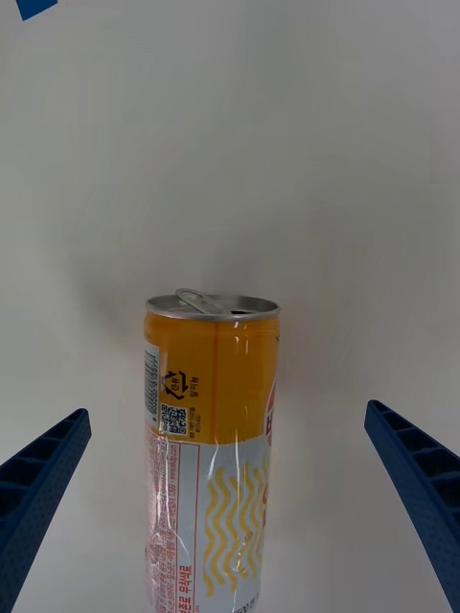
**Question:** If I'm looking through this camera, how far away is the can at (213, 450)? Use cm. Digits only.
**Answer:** 13.1

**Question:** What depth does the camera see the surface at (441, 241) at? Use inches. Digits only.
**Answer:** 6.0

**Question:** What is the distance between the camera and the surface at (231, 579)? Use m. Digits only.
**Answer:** 0.143

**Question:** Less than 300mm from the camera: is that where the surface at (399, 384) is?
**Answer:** Yes

